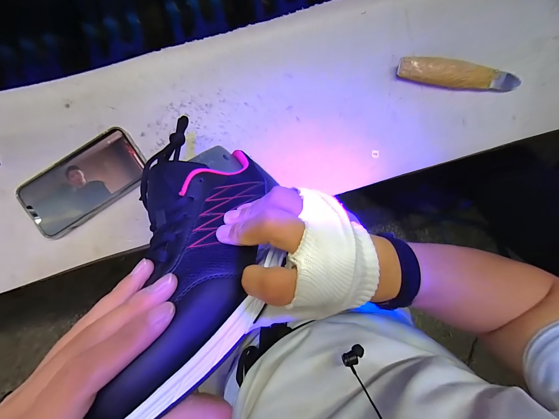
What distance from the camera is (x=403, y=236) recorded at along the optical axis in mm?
1101

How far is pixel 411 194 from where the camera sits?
103.0cm

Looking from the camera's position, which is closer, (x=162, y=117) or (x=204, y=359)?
(x=204, y=359)

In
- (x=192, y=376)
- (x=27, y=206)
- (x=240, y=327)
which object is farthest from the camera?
(x=27, y=206)

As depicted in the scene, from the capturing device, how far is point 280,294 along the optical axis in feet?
0.459

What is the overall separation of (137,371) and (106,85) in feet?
1.188

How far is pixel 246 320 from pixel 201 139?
0.259 meters

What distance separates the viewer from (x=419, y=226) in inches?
42.32

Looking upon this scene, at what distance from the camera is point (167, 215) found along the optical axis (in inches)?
7.71

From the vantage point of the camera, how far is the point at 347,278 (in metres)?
0.164

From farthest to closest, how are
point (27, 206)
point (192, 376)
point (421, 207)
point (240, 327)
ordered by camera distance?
point (421, 207), point (27, 206), point (240, 327), point (192, 376)

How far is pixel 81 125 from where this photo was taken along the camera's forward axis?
1.062 feet

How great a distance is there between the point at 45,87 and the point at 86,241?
21.1 centimetres

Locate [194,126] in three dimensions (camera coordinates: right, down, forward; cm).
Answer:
(-11.8, -11.5, 33.2)

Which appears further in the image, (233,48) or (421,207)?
(421,207)

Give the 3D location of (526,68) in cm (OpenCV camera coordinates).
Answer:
(35.1, -20.1, 34.2)

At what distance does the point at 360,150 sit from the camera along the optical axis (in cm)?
34.2

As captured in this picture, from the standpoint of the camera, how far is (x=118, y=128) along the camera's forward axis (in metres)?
0.319

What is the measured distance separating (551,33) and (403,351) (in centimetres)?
49.0

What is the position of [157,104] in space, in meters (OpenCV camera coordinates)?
(-0.167, -0.144, 0.330)

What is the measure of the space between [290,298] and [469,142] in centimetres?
36.1

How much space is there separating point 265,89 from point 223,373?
0.461 m
